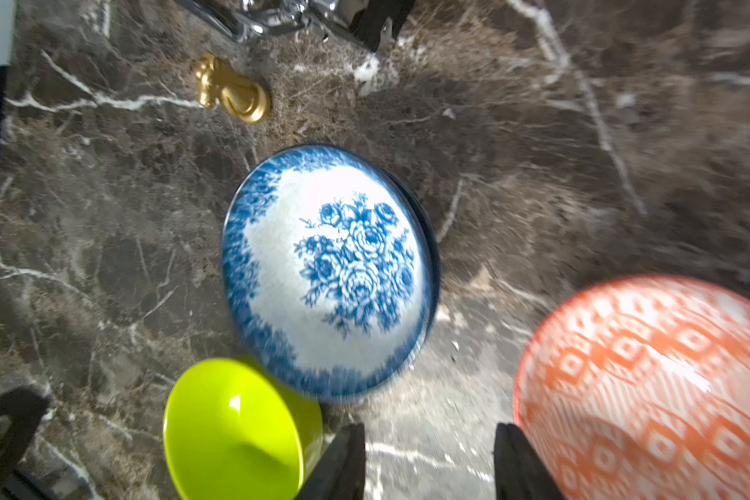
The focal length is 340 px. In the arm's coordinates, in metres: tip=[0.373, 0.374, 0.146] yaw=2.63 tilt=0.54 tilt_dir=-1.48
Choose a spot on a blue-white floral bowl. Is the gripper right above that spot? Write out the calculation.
Blue-white floral bowl: pixel (331, 265)
Where the gripper would land: (490, 324)
Gap right in the image ≈ -0.095 m
Gap up in the image ≈ 0.035 m
Image right, in the arm's axes = (cos(yaw), sin(yaw)) = (cos(2.63), sin(2.63)) = (-0.872, 0.490)
Image up, in the arm's axes = (-sin(yaw), cos(yaw)) = (-0.490, -0.872)
Move = gap right × image right + gap up × image up = -0.095 × (-0.872, 0.490) + 0.035 × (-0.490, -0.872) = (0.066, -0.077) m
Target = tip + move = (0.373, 0.374) + (0.066, -0.077) = (0.439, 0.297) m
Length of the move = √(0.066² + (-0.077)²) = 0.101 m
Lined up (within 0.02 m)? 0.101 ≥ 0.02, so no
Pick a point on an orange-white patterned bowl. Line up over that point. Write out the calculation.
Orange-white patterned bowl: pixel (675, 408)
Where the gripper would land: (490, 324)
Gap right in the image ≈ 0.097 m
Gap up in the image ≈ -0.029 m
Image right, in the arm's axes = (cos(yaw), sin(yaw)) = (cos(2.63), sin(2.63)) = (-0.872, 0.490)
Image up, in the arm's axes = (-sin(yaw), cos(yaw)) = (-0.490, -0.872)
Move = gap right × image right + gap up × image up = 0.097 × (-0.872, 0.490) + (-0.029) × (-0.490, -0.872) = (-0.070, 0.073) m
Target = tip + move = (0.373, 0.374) + (-0.070, 0.073) = (0.303, 0.447) m
Length of the move = √((-0.070)² + 0.073²) = 0.101 m
Lined up to begin with (within 0.02 m)? 0.101 ≥ 0.02, so no
